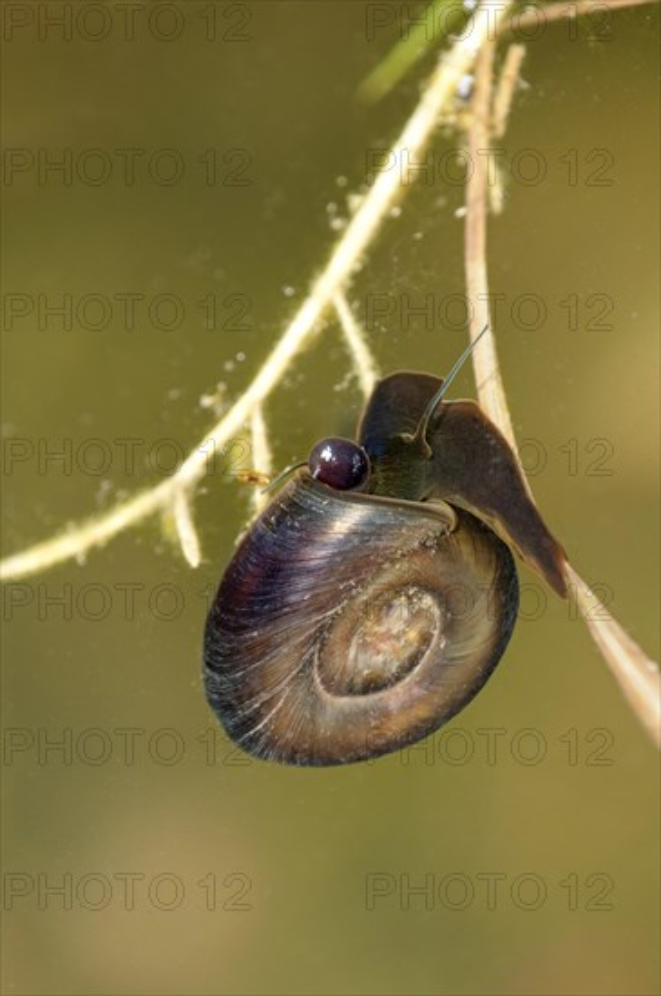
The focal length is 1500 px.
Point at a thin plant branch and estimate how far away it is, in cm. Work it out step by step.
Position in the image: (493, 402)
Opposite edges: (482, 49), (656, 739)
Size in the image = sqrt((656 - 482)^2 + (739 - 49)^2) = 712 px
Physical size ≈ 5.5 cm
Distance from the camera = focal length * physical size / size in the image = 1500 * 5.5 / 712 = 11.6 cm
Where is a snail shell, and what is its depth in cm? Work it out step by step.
Position in the image: (375, 584)
Opposite edges: (256, 754), (491, 424)
Size in the image = sqrt((491 - 256)^2 + (754 - 424)^2) = 405 px
Physical size ≈ 2.9 cm
Distance from the camera = focal length * physical size / size in the image = 1500 * 2.9 / 405 = 10.7 cm
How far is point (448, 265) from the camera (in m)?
0.115
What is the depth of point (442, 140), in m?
0.114
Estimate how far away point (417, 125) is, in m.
0.114
